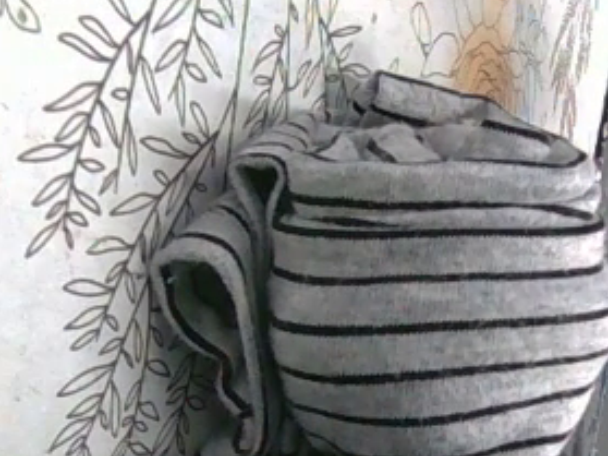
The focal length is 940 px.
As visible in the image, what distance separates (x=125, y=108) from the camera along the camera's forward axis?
11.4cm

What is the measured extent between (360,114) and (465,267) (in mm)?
47

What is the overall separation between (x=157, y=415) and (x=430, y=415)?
37 millimetres

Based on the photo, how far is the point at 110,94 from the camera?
0.369ft

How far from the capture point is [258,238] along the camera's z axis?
0.125 meters

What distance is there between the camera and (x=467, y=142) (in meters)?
0.123

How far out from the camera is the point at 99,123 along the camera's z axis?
11.2 cm

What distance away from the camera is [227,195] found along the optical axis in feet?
0.423

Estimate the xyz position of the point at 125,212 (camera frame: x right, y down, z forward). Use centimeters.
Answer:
(-2.0, -0.1, 11.7)

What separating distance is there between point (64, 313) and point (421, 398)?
0.042 meters

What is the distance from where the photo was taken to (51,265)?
0.353 ft

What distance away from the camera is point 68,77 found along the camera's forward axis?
0.350ft

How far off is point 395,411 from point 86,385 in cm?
3.6

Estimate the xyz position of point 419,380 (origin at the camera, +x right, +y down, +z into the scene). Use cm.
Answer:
(1.4, 1.8, 11.2)

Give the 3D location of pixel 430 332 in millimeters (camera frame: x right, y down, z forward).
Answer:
(15, 13, 113)

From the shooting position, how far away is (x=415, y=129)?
0.417 ft

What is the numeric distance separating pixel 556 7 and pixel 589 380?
0.150 m
